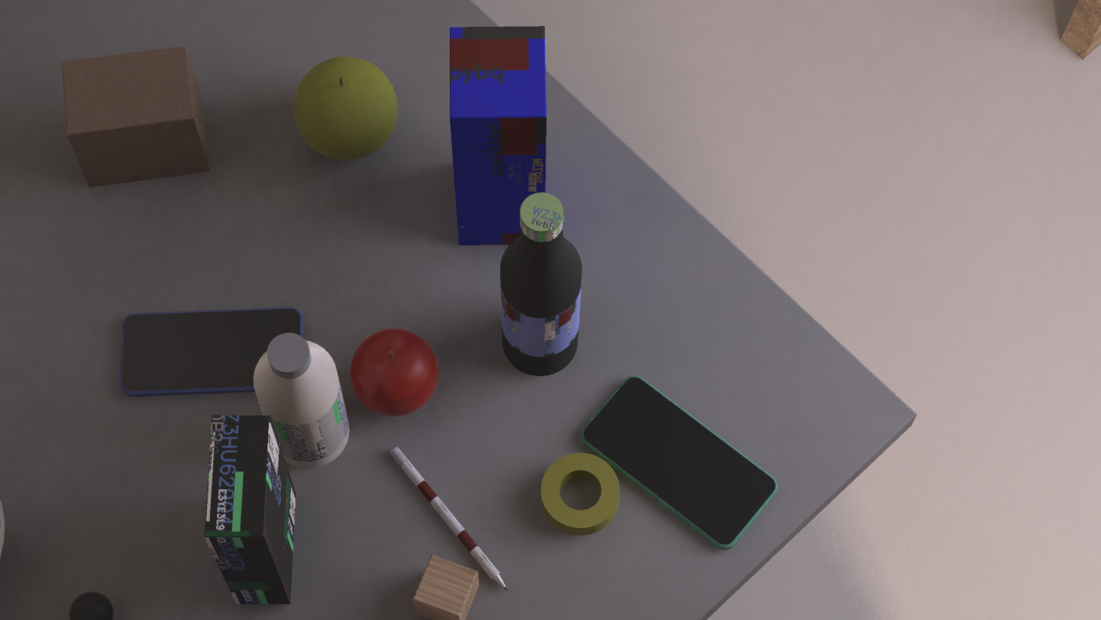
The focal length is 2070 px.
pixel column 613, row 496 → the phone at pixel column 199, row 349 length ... 1.1 ft
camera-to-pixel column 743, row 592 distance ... 7.8 ft
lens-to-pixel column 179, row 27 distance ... 5.7 ft
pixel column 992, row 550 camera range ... 7.8 ft
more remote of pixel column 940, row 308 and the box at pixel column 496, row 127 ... Pixel column 940, row 308
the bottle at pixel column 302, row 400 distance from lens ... 4.9 ft
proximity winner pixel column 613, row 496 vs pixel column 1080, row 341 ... Pixel column 613, row 496
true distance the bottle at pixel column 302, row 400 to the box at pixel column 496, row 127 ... 0.8 ft
